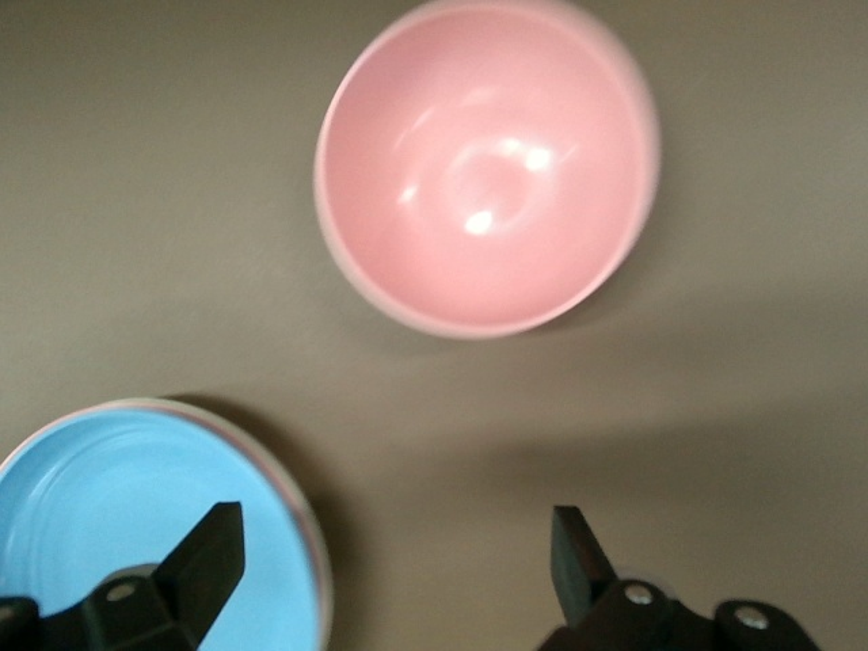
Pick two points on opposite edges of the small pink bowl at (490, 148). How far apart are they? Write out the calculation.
Physical span ≈ 13.8 cm
Edges: (315, 168), (657, 168)
Span in pixels = 657 − 315 = 342 px
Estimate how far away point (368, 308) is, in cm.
27.8
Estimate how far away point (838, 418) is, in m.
0.242
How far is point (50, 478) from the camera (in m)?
0.293
